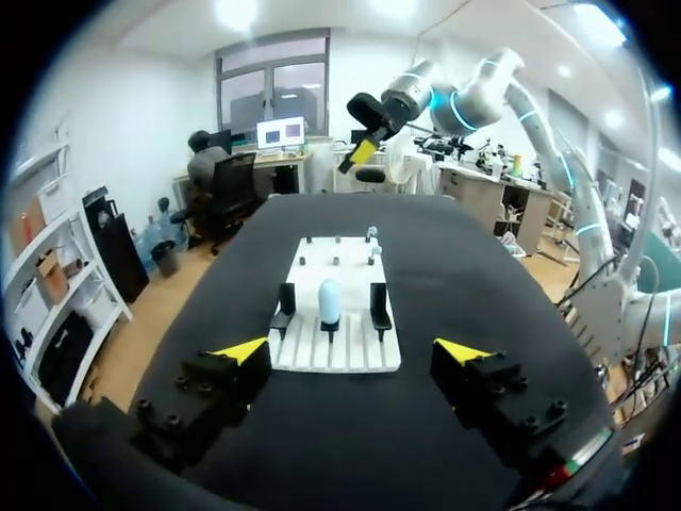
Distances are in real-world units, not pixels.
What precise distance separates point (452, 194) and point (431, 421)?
1745 millimetres

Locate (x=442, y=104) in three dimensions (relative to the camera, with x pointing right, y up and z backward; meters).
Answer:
(0.199, 0.337, -0.370)

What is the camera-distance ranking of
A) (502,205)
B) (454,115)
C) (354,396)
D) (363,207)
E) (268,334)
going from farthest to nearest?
(502,205)
(363,207)
(454,115)
(268,334)
(354,396)

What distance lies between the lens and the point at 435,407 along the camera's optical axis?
18.0cm

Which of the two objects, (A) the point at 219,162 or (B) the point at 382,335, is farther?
(A) the point at 219,162

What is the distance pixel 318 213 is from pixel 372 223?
6.19 inches

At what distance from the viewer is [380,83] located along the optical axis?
82.27 inches

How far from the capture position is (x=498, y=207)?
1458 mm

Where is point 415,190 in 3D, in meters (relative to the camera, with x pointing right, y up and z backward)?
(0.409, 0.441, -1.321)

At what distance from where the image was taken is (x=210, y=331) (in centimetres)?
25.9

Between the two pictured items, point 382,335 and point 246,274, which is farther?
point 246,274

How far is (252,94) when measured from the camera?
7.152 ft

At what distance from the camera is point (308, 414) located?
17.9 cm

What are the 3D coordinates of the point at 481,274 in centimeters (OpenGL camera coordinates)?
(24.9, -2.7, -37.3)

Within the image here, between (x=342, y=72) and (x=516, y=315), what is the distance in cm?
296.8

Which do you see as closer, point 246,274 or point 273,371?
point 273,371

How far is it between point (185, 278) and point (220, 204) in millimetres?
697

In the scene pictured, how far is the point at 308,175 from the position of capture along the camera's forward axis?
101.07 inches

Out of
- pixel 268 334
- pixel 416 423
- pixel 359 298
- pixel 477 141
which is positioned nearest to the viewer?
pixel 416 423

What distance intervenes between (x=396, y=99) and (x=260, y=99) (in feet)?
9.576

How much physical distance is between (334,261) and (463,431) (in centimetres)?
31.6

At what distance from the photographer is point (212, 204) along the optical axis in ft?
5.048

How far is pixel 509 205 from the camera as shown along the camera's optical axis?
1532 mm
